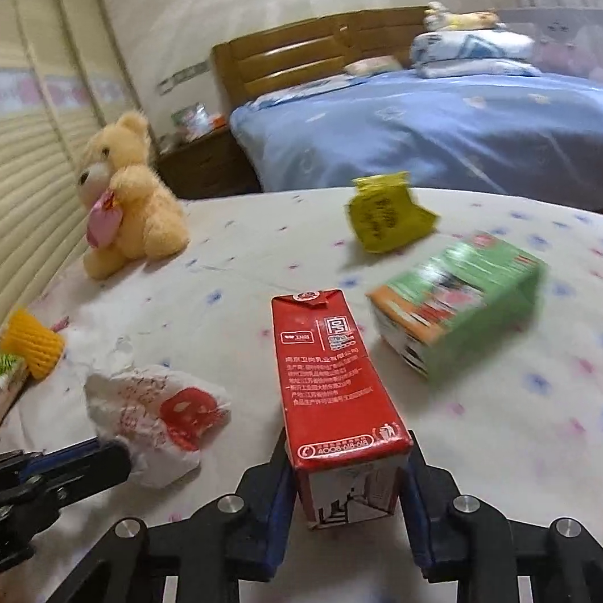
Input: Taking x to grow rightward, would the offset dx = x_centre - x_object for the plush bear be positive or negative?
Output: Positive.
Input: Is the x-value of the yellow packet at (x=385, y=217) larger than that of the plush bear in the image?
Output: Yes.
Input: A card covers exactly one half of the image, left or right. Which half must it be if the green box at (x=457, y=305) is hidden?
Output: Right.
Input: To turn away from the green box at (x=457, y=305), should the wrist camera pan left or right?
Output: Left.
